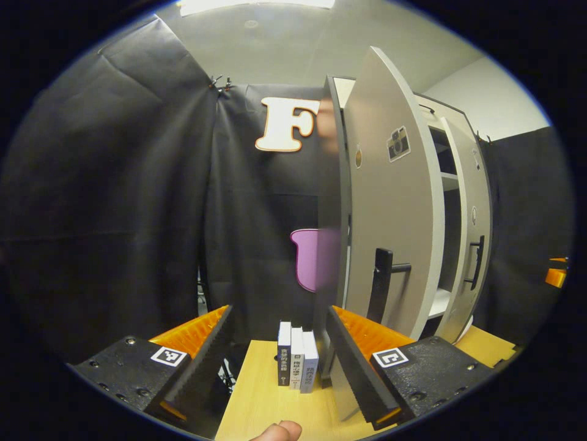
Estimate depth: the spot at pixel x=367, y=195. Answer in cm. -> Its depth is about 30 centimetres.
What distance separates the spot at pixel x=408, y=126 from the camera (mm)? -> It's roughly 158 millimetres from the lens.
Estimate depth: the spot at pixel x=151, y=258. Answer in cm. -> It's about 35 centimetres away.
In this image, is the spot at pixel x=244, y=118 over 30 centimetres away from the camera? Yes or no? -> yes
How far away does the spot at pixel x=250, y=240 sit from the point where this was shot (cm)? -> It's 71 centimetres away.
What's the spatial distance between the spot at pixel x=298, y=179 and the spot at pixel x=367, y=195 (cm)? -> My estimate is 45 centimetres.
